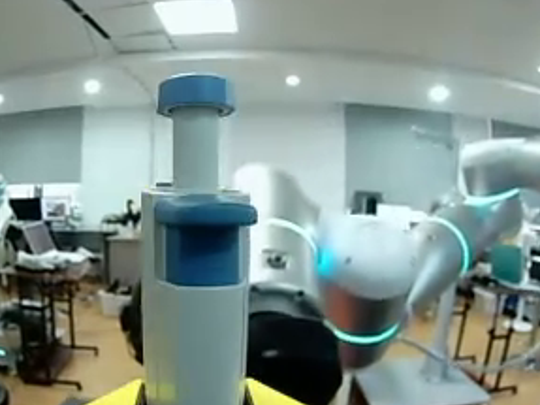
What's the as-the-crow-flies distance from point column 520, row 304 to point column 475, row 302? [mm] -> 751 millimeters
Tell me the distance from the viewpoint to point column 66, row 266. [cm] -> 206.6 centimeters
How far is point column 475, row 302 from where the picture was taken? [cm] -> 446.0 centimeters
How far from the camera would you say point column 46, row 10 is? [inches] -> 96.1 inches
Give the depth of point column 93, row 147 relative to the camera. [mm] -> 5307 millimeters
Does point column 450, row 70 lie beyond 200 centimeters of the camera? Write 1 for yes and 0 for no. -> 1
